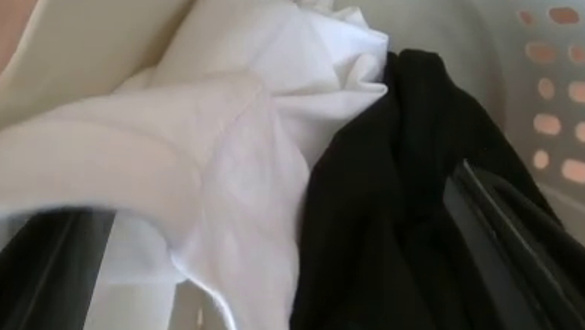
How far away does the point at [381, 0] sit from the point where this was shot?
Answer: 38.3 centimetres.
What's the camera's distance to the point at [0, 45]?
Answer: 37.5 centimetres.
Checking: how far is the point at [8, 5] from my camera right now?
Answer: 37.0 centimetres.
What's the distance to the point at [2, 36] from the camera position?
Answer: 37.4 centimetres.
